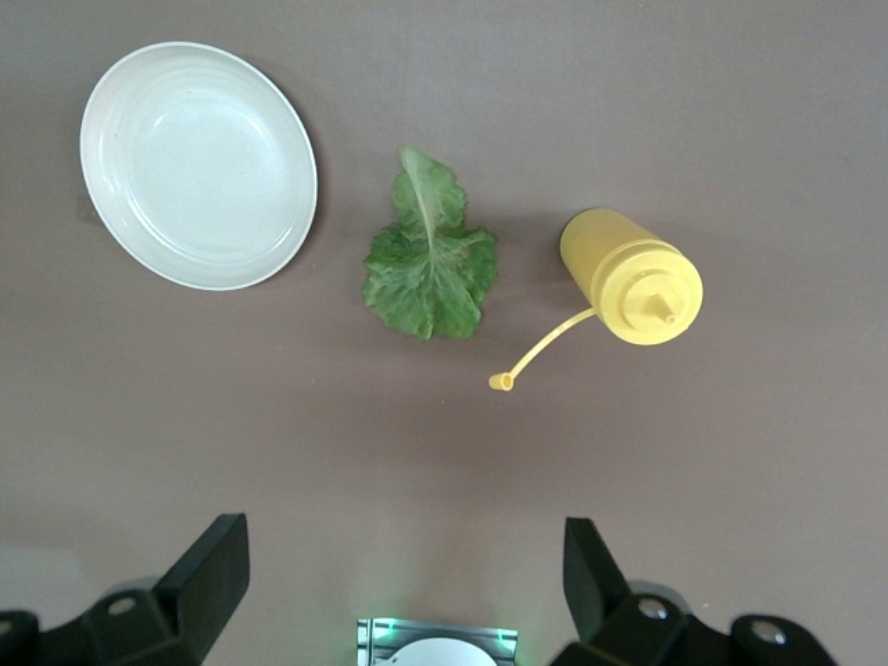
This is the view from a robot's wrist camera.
Where do I need to move, side to side and up and down, to be pointing at the beige-white plate near <199, 164> in centimeters?
Translate 20.0 cm left and 17.2 cm up.
By how much should the gripper move forward to bring its tips level with the beige-white plate near <199, 164> in centimeters?
About 31.9 cm, forward only.
distance from fingertips to the lettuce leaf near <429, 262> in centimeters?
About 33.1 cm.
Estimate the left/right move needed to align the gripper with the yellow squeeze bottle near <633, 275>. Measure in centimeters.
Probably 12.3 cm right.
Looking down the gripper's axis, how far ahead of the tips is the yellow squeeze bottle near <633, 275> in centimeters?
Around 16.3 cm forward.
